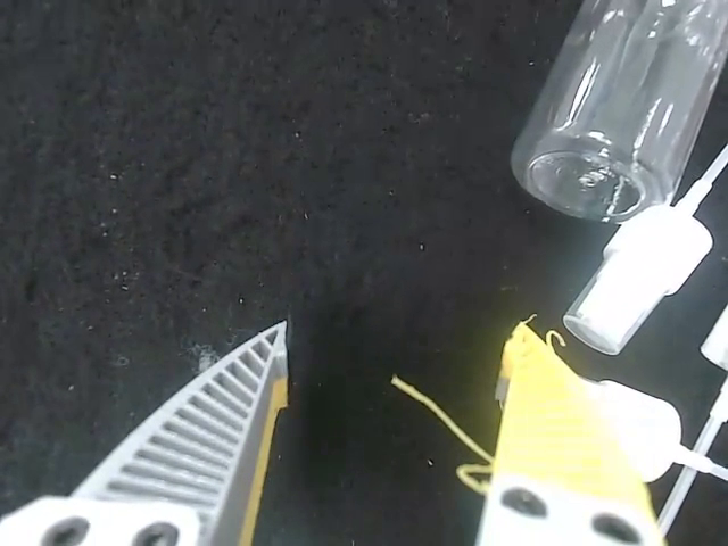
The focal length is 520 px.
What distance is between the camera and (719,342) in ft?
0.504

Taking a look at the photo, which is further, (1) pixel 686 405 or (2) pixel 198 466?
(1) pixel 686 405

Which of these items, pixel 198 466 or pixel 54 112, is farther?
pixel 54 112

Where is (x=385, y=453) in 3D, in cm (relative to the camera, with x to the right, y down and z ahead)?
(1.0, 5.1, 14.1)

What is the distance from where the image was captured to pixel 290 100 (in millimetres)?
155

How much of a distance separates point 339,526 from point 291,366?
0.043 meters

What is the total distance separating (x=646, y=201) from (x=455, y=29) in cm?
7.9

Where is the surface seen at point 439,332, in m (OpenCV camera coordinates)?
(0.026, 0.019, 0.148)

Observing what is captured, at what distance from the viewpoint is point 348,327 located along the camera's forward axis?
14.6cm

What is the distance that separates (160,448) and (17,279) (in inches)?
3.25

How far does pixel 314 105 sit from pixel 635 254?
10.1cm

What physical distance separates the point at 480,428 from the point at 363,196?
74 millimetres

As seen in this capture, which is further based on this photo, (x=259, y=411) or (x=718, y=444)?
(x=718, y=444)

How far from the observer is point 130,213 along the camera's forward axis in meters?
0.145

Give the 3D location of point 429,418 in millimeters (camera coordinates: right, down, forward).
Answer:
(22, 42, 144)

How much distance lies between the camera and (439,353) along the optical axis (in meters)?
0.147

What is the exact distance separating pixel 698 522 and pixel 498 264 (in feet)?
0.303

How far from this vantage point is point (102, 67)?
5.92 inches

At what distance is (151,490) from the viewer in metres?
0.077

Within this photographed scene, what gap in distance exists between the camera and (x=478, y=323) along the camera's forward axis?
0.150 metres

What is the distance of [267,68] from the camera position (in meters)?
0.156
